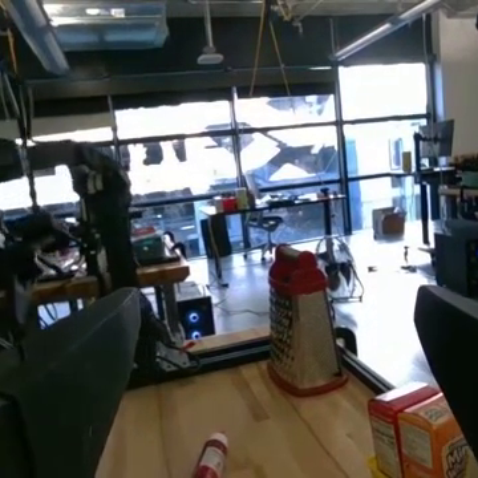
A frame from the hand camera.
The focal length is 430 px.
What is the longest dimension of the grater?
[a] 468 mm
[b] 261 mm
b

